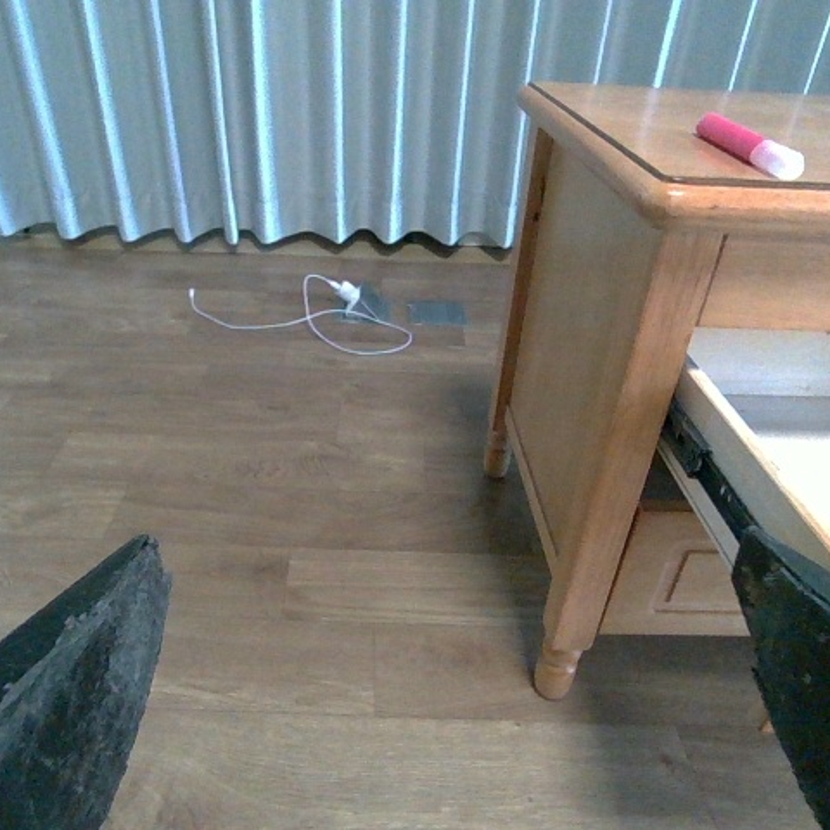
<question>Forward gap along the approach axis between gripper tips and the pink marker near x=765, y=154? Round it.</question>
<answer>14 inches</answer>
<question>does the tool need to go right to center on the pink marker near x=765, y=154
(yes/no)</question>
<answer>yes</answer>
